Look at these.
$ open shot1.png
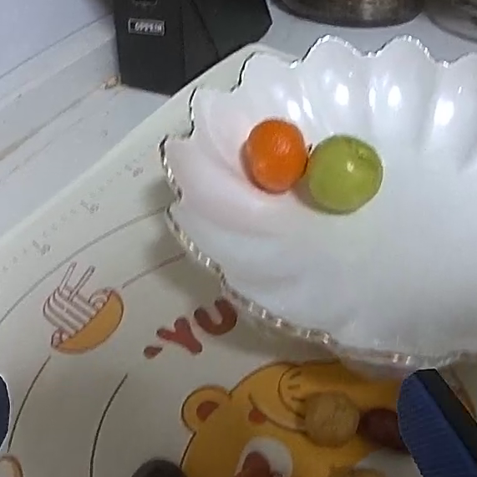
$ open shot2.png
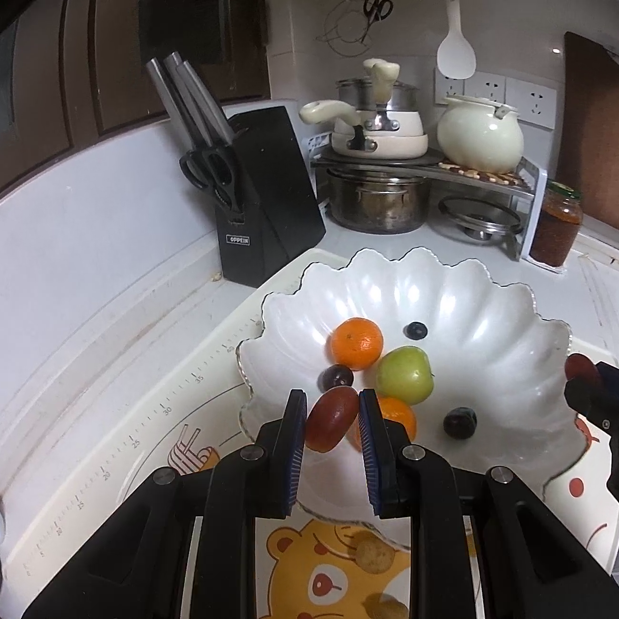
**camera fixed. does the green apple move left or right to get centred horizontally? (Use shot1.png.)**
left

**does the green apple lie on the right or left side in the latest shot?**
right

